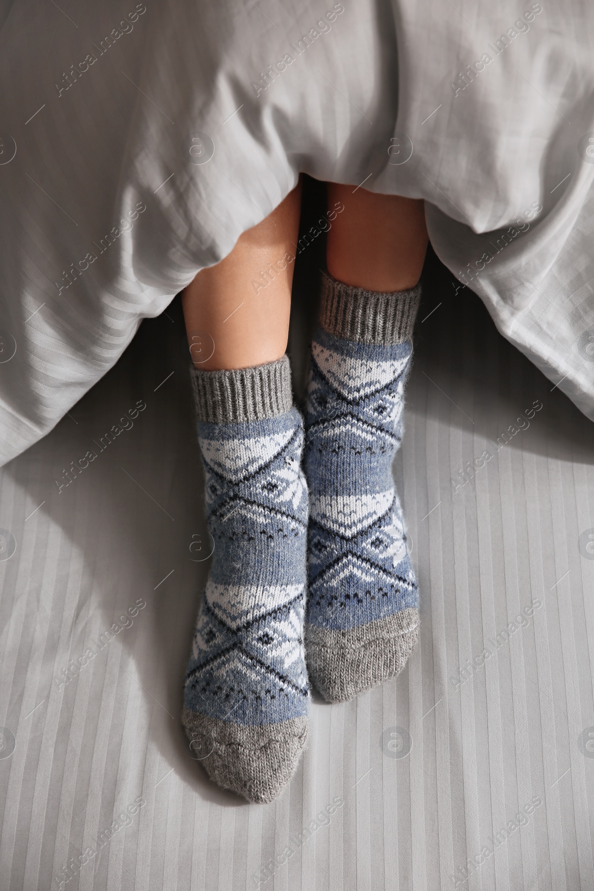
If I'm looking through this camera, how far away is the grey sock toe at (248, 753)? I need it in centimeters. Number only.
67.8

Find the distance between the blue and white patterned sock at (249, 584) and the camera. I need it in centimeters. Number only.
71.0

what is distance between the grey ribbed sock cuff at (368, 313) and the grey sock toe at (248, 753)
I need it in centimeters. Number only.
36.8

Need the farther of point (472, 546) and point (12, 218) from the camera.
point (472, 546)

